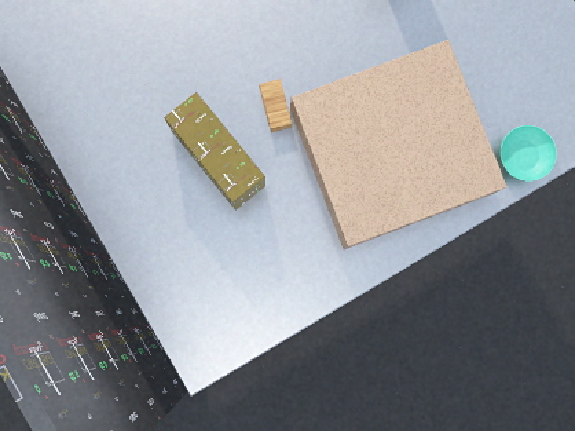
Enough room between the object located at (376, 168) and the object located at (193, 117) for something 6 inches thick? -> No.
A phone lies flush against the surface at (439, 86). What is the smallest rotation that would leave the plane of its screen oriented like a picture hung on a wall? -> 90 deg.
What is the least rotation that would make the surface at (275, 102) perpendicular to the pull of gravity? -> 0 deg.
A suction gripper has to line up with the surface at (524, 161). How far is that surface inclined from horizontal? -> 0 deg.
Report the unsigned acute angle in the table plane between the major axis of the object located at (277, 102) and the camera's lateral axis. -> 76 deg.
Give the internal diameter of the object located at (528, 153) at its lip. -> 3 inches.
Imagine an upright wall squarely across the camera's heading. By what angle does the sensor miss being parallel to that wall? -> 83 deg.
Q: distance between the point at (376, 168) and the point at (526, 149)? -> 10 inches.
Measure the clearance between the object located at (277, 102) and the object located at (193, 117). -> 2 inches.
